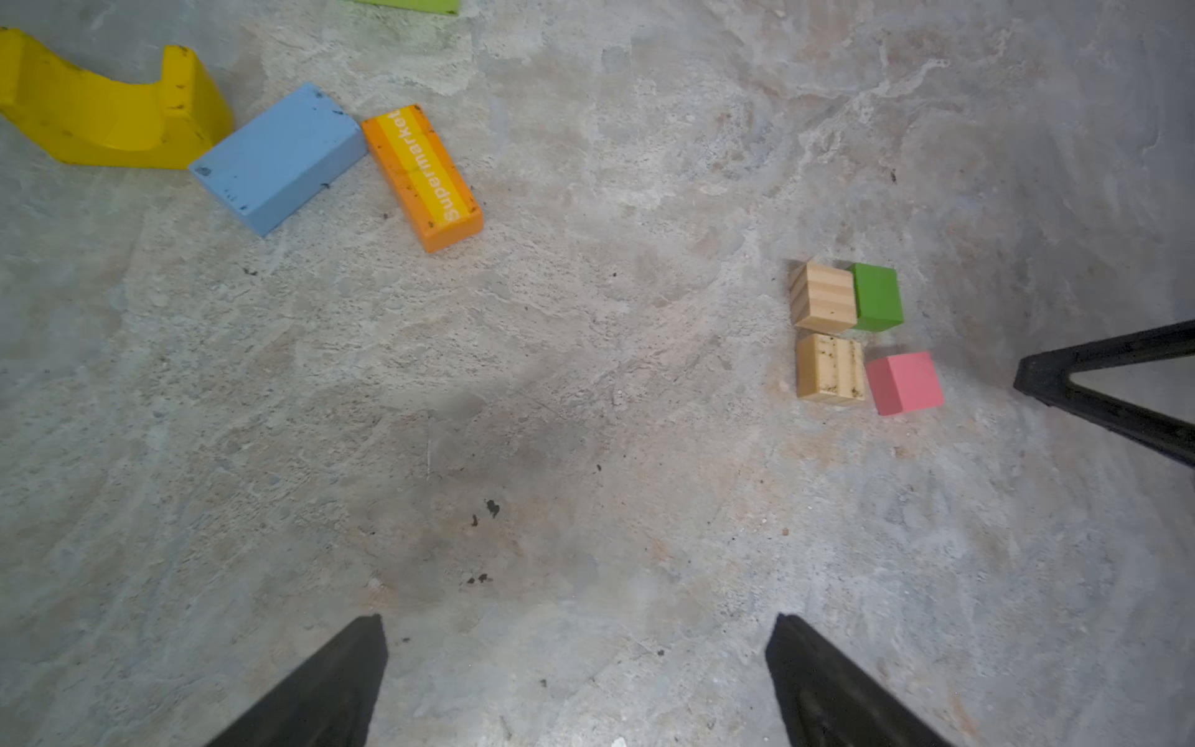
### Report the point-to-point distance between the blue block at (278, 158) and the yellow arch at (96, 109). I need it in cm.
6.3 cm

### How wide does the orange block at (424, 177) measure in cm?
2.8 cm

### How long is the blue block at (278, 158), as best you can tell in cm?
6.1 cm

### Camera distance of the blue block at (278, 158) in cm?
17.2 cm

